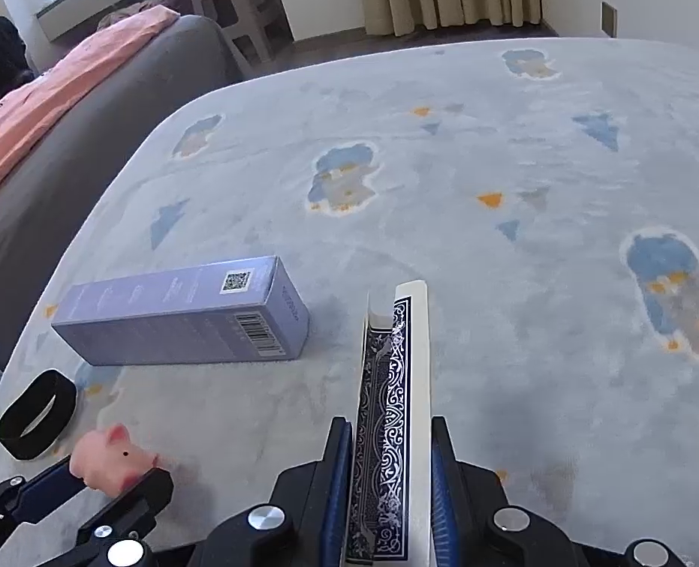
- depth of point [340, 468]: 96 millimeters
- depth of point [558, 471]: 156 millimeters
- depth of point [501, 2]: 1485 millimeters
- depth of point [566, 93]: 342 millimeters
